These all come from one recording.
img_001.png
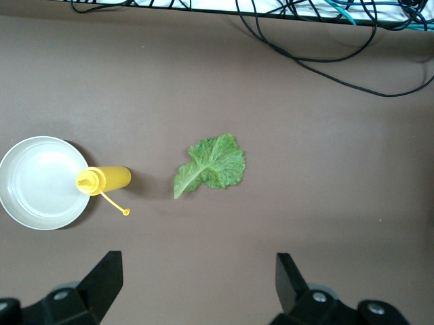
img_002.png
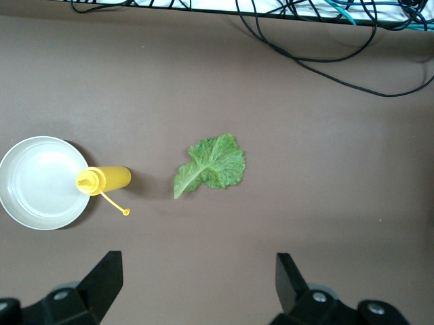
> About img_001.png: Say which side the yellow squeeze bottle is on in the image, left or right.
Left.
